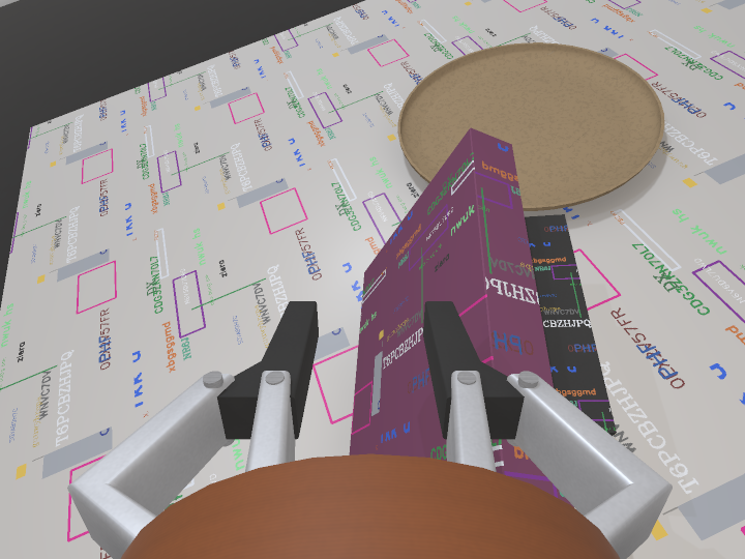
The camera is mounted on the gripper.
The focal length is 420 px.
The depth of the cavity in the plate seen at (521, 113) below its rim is 14 millimetres.
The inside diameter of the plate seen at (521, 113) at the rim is 230 millimetres.
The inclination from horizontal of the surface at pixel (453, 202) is 58°.
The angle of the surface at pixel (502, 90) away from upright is 90°.
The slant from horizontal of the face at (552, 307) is 0°.
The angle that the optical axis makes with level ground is 56°.
